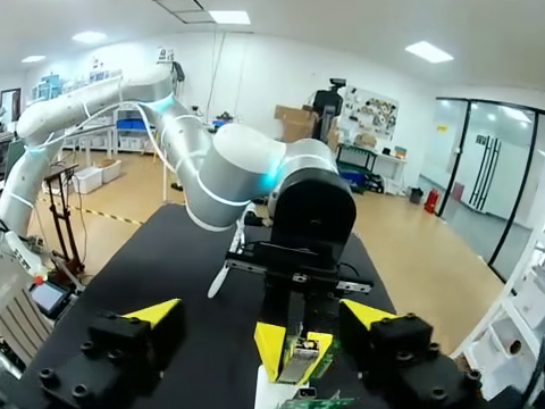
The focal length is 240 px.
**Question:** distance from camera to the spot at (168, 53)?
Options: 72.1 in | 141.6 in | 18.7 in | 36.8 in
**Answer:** 141.6 in

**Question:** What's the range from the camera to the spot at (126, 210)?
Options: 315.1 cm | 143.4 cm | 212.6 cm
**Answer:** 212.6 cm

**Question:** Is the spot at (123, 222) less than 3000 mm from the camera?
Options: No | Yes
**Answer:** Yes

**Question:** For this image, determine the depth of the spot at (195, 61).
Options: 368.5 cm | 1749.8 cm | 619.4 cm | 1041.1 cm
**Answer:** 368.5 cm

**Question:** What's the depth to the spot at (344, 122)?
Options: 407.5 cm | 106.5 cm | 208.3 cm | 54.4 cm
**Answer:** 407.5 cm

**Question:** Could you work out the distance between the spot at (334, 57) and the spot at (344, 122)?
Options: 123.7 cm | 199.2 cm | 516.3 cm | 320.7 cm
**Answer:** 123.7 cm

